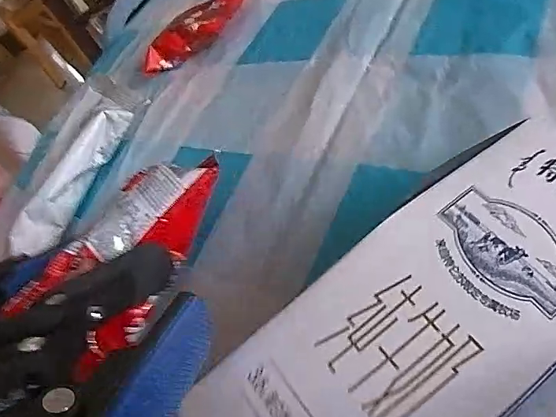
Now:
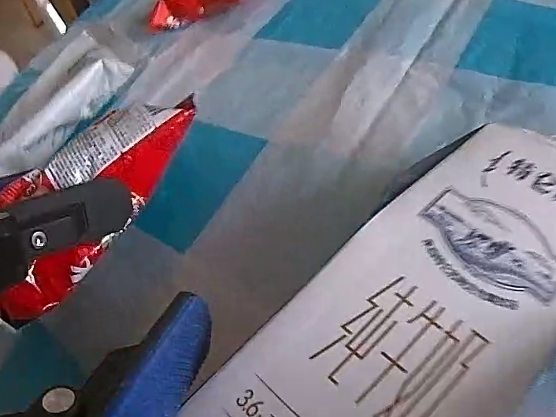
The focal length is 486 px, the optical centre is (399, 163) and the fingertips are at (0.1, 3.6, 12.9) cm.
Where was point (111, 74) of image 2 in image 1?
[114, 122]
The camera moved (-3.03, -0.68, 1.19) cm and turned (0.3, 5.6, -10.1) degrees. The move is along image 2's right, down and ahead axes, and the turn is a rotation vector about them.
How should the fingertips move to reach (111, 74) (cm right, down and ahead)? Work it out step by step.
In image 1: (114, 122)
Lens distortion: significant, but it mostly cancels in the depth
With the camera's turn undone = (114, 122) rotated by (-0.3, -5.6, 10.1) degrees = (59, 65)
Disparity in x = 59 − 111 = -52 px
Pixels from centre = 59 − 399 = -340 px
Depth = (focal length × move right − pixels from centre × move ahead) ÷ disparity = (486 × (-3.03) − (-340) × 1.19) ÷ (-52) = (-1472.58 − (-404.6)) ÷ (-52) = -1067.98 ÷ (-52) = 20.5 cm
Right of the camera ≈ -14.1 cm
Down from the camera ≈ -4.3 cm
Offset = (right, down, depth) − fingertips = (-14.1, -4.3, 20.5) − (0.1, 3.6, 12.9) = (-14.2, -7.9, 7.6) cm
Between the fingers? no
